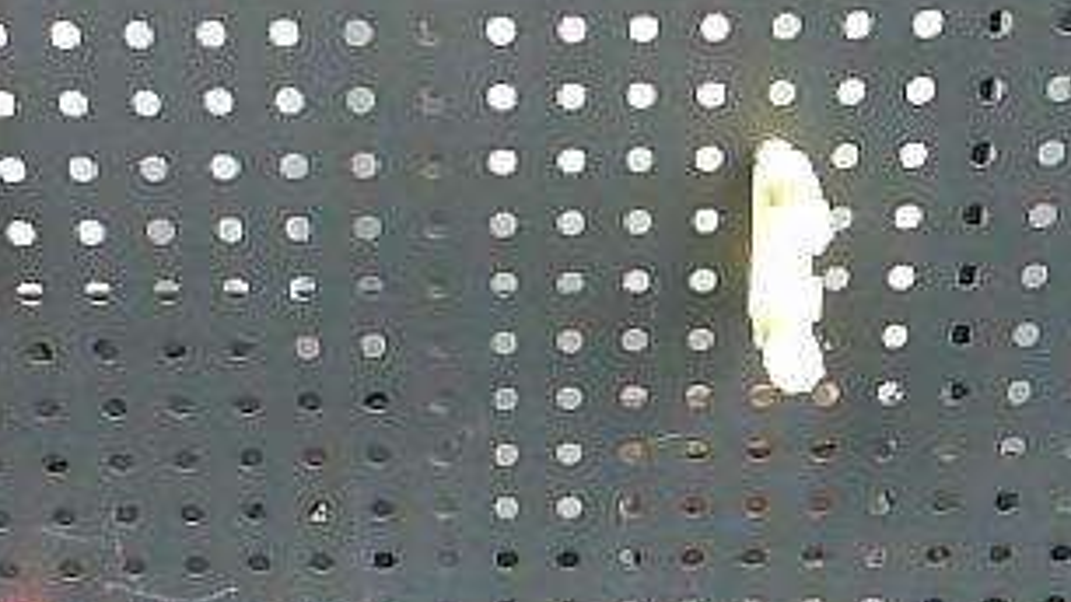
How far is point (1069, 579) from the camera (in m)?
0.449
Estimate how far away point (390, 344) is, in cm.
41.5
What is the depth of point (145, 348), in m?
0.411
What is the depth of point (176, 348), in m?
0.412
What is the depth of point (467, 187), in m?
0.398
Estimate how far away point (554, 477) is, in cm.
43.3
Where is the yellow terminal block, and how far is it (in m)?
(785, 292), 0.367 m
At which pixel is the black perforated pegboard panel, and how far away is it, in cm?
(232, 281), 40.4 cm
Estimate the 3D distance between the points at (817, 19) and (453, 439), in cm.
13.6
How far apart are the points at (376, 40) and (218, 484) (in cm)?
12.3
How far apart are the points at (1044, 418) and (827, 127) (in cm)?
9.8
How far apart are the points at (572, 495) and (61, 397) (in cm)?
12.7
